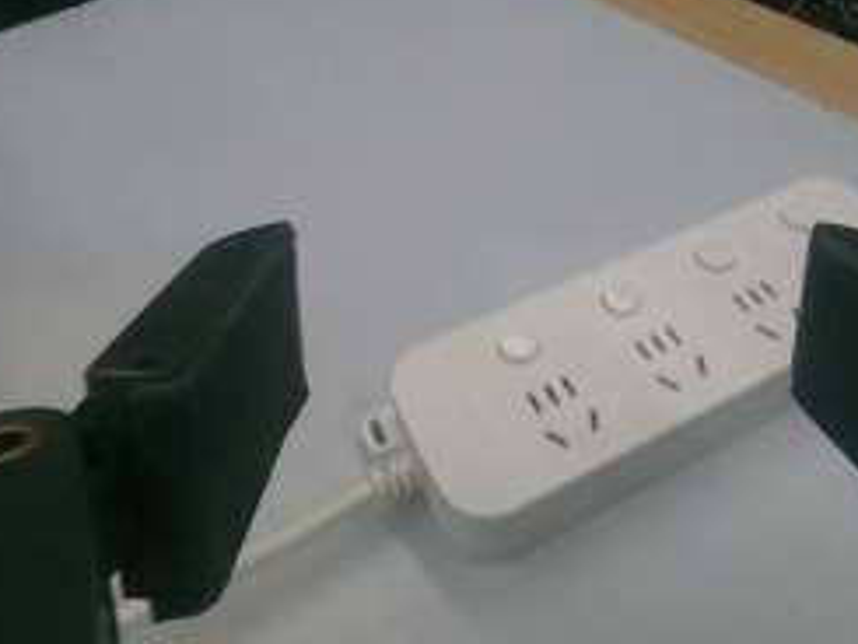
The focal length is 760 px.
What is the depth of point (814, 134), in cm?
38.3
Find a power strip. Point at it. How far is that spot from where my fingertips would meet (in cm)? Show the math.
Where the fingertips would meet: pixel (524, 267), depth ~ 11.2 cm
Power strip: pixel (593, 386), depth ~ 24.7 cm
Forward = object depth - fingertip depth = 24.7 - 11.2 = 13.5 cm
Right of the fingertips ~ 3.3 cm
Down from the fingertips ~ 4.6 cm
Total distance = sqrt(forward**2 + right**2 + down**2) = sqrt(13.5**2 + 3.3**2 + 4.6**2) = 14.6 cm
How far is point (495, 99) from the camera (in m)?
0.414
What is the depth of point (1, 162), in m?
0.388
